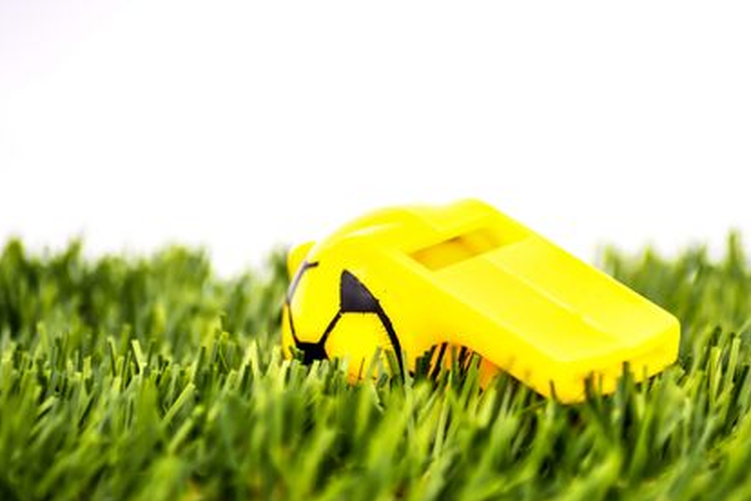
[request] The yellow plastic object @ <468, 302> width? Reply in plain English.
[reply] My estimate is 18 millimetres.
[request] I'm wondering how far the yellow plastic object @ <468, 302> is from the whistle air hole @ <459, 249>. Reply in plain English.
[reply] The distance is about 19 millimetres.
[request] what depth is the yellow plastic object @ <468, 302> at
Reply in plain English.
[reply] Close to 186 millimetres.
